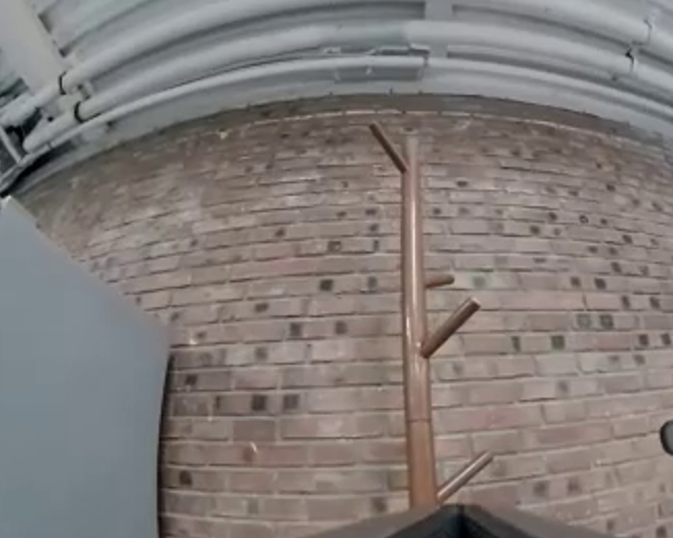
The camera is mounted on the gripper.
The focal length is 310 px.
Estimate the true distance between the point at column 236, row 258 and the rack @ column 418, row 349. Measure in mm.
That's roughly 726 mm.
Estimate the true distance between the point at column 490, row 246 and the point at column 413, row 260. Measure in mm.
That's roughly 476 mm.
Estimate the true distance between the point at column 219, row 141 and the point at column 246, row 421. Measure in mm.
That's roughly 1086 mm.
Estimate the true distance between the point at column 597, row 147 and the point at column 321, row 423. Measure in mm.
That's roughly 1389 mm.
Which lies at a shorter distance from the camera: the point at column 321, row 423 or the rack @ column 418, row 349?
Going with the rack @ column 418, row 349.
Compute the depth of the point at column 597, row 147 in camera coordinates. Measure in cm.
About 96.6 cm.
